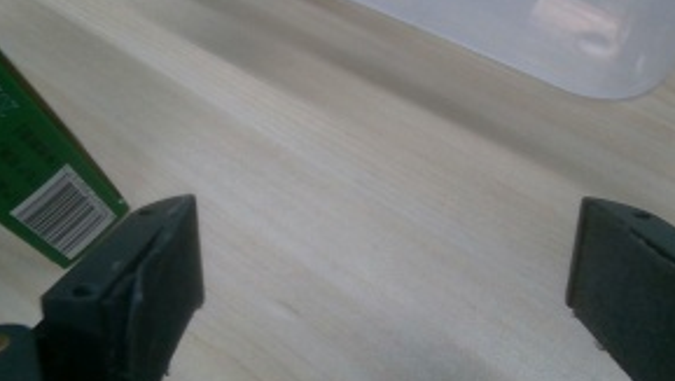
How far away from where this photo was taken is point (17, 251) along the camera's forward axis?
165 millimetres

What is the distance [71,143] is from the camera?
0.438ft

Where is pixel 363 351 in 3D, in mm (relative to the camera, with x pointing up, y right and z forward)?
(-45, 7, 143)

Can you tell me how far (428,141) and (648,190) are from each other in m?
0.074

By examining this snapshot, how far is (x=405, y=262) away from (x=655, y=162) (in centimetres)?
9.4

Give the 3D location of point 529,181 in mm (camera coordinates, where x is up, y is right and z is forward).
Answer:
(3, 64, 170)

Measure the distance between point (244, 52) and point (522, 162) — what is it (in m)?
0.117

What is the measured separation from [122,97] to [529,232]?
15.8 cm

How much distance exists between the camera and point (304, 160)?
0.178 metres

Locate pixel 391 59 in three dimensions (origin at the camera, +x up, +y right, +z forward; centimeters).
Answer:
(5.2, 2.1, 20.1)

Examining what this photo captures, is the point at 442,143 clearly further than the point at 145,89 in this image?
No

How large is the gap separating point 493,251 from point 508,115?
5.5cm

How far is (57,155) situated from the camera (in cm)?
13.1

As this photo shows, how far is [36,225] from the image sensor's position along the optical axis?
137mm

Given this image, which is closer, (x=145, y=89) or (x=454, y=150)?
(x=454, y=150)

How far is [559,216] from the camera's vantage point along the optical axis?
16.2 cm

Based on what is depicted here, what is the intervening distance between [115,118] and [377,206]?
0.106 meters

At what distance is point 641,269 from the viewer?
80 mm

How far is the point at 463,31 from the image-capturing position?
0.680 ft

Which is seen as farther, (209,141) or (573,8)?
(573,8)

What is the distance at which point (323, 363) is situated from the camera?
142 millimetres
